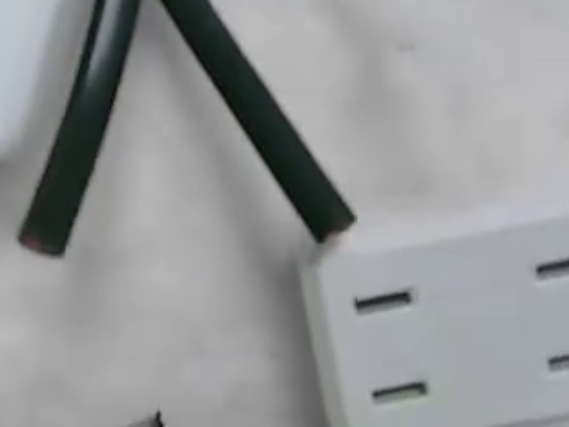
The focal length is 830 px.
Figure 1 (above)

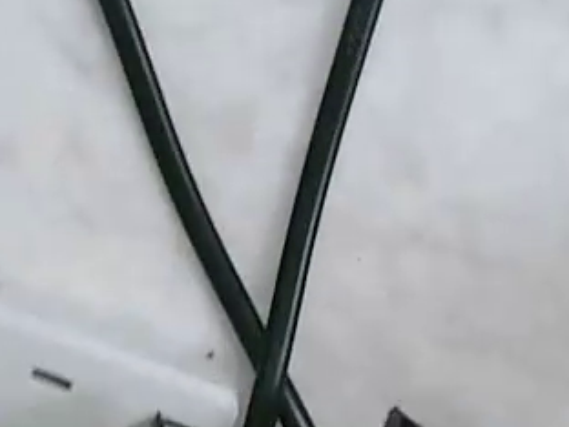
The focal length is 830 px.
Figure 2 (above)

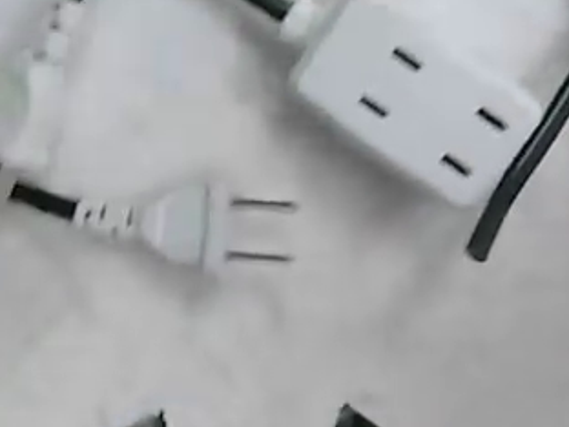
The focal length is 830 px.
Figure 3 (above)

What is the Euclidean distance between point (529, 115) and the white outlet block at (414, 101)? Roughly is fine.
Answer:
2 centimetres
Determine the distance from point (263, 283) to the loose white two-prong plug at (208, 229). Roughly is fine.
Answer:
2 centimetres
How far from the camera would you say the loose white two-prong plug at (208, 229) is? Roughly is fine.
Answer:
18 centimetres
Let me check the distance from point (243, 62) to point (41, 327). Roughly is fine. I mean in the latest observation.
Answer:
8 centimetres
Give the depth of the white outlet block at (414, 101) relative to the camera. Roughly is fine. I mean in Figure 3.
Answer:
17 centimetres
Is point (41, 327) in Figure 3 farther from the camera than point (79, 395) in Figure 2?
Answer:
yes
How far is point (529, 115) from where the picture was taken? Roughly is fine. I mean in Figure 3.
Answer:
17 centimetres
